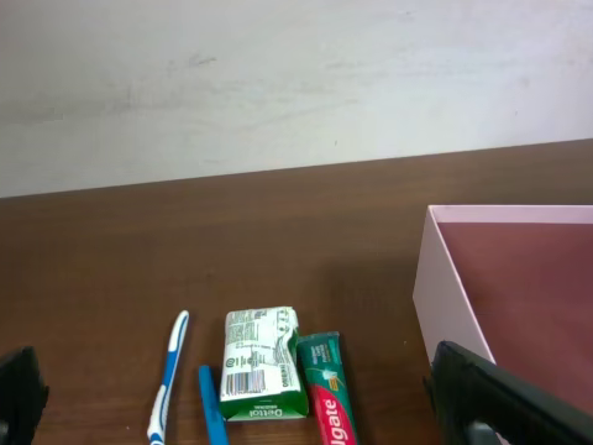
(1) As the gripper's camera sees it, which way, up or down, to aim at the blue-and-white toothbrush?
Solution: down
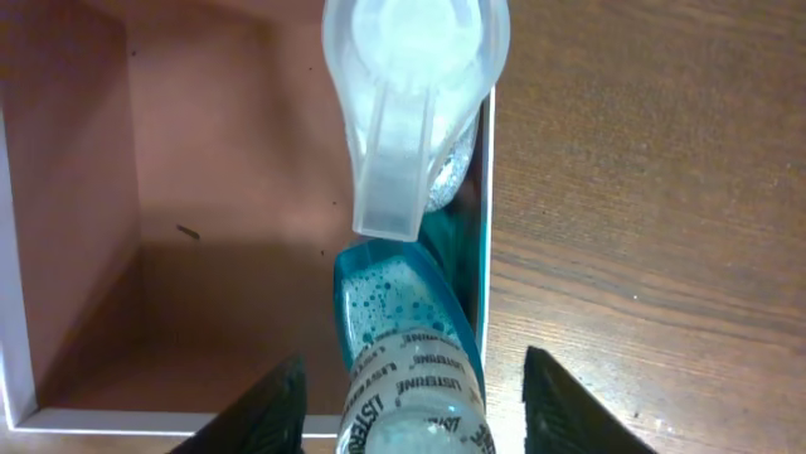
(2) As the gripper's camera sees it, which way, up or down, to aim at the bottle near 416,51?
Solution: up
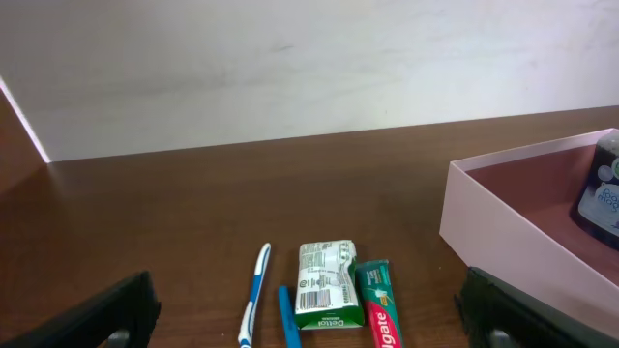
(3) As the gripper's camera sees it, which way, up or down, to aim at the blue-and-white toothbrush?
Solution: down
